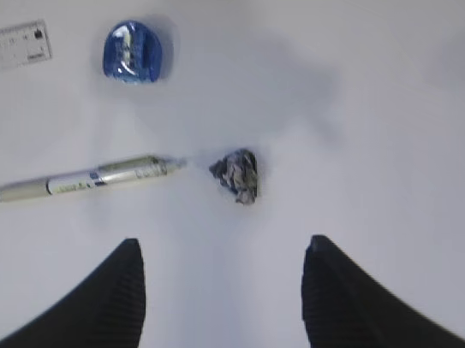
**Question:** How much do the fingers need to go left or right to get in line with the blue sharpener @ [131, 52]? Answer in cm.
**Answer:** left 5.4

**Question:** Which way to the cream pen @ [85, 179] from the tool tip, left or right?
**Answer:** left

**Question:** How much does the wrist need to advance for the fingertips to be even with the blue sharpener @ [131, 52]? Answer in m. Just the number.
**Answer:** 0.181

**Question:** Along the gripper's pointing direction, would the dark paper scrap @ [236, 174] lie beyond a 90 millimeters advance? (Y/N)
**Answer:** Y

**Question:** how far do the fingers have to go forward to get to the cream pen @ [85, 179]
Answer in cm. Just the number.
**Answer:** 16.3

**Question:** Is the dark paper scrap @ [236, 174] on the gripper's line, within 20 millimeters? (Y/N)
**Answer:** N

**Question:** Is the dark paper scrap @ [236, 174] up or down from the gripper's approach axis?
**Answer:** down

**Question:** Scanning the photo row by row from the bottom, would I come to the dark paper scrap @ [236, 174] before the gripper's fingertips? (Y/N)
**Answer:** N

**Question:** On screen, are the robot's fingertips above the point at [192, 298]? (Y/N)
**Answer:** Y

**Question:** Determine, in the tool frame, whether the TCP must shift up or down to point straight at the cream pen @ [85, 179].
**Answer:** down

